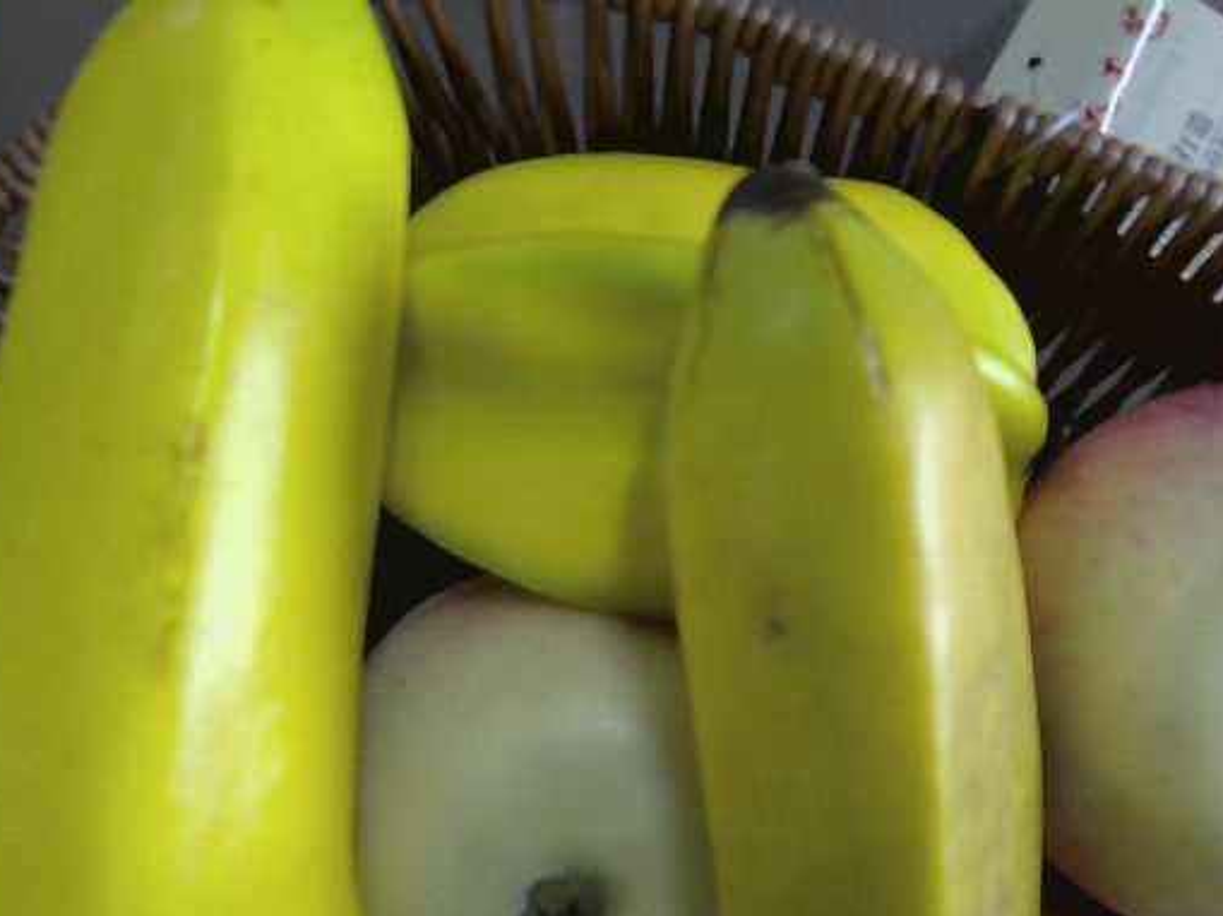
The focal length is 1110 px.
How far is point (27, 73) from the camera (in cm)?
20.9
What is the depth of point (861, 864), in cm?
11.2
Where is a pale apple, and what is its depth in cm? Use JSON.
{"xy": [537, 883], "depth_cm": 13.9}
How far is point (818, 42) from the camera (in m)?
0.157
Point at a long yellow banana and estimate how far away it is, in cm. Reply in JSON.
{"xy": [846, 563], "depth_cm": 10.5}
